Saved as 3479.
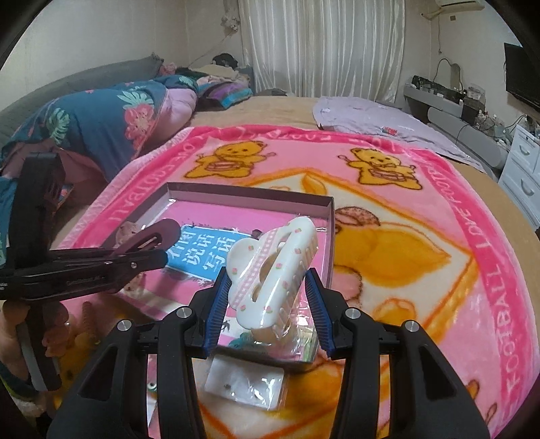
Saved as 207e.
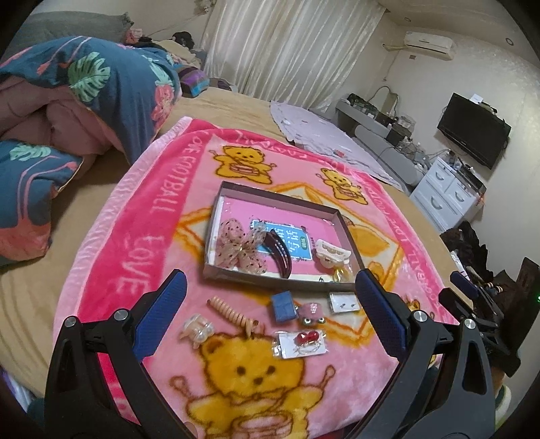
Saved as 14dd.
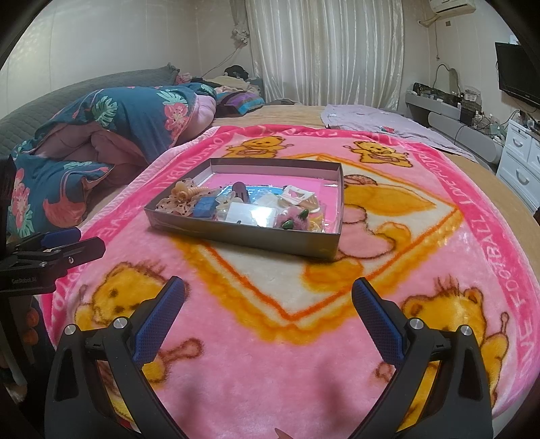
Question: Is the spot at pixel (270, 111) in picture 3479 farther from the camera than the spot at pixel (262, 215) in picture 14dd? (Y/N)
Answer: Y.

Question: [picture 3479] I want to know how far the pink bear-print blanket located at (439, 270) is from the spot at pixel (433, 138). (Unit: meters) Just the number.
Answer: 0.785

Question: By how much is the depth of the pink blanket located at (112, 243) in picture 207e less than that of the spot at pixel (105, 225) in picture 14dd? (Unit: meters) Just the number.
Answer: 0.065

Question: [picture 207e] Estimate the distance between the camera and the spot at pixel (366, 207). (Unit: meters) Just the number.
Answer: 0.681

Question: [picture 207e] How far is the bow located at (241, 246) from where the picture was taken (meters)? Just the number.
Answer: 0.345

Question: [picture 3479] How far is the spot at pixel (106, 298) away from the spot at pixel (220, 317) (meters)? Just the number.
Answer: 0.236

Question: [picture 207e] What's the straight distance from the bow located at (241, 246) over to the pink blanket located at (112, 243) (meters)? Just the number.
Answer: 0.229

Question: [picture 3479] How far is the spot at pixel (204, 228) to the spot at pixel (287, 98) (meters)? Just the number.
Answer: 1.302

